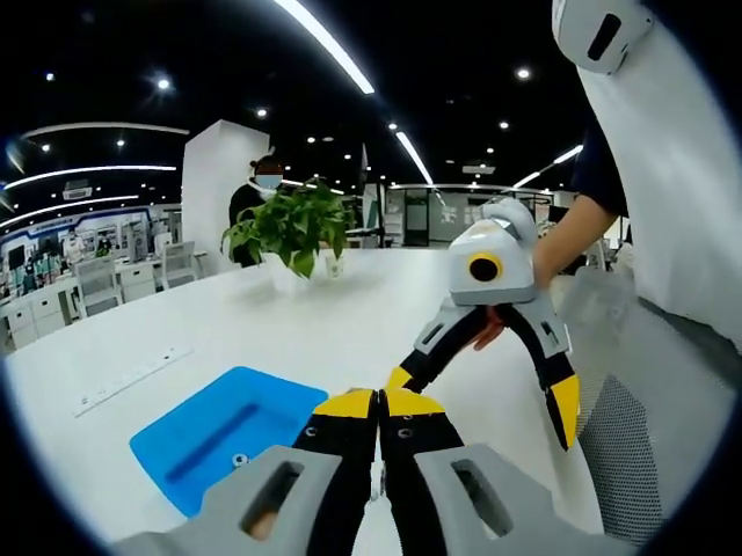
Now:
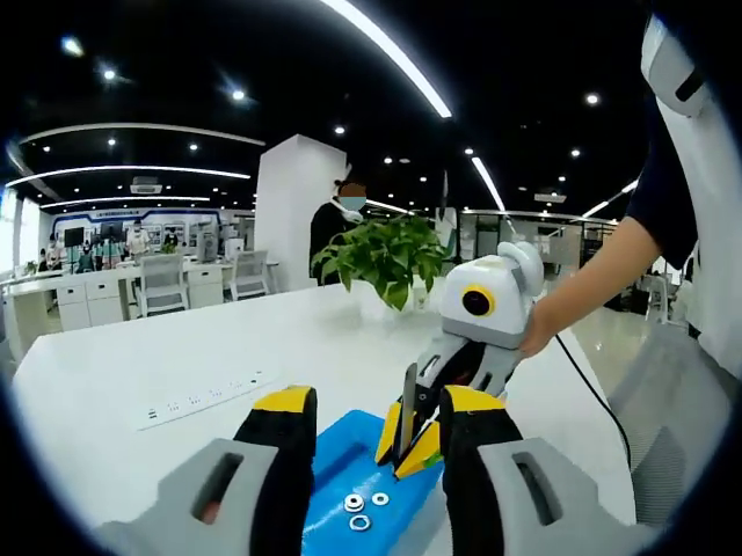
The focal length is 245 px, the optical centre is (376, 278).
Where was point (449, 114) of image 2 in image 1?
[372, 91]
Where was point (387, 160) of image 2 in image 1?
[310, 139]
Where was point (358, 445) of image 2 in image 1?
[251, 403]
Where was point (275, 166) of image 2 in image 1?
[199, 153]
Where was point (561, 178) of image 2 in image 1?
[490, 150]
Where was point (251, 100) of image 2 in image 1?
[175, 88]
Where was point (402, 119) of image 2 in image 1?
[326, 98]
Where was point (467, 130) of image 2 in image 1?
[391, 106]
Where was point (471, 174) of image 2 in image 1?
[396, 149]
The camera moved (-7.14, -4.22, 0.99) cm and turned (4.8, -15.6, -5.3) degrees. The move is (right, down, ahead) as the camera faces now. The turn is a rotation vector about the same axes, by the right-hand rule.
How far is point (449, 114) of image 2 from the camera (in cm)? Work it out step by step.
Match in image 1: (372, 91)
Lens distortion: too large to triangulate
Depth ~ 223.6 cm
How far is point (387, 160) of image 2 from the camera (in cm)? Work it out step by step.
Match in image 1: (310, 139)
Lens distortion: too large to triangulate
Depth ~ 421.8 cm
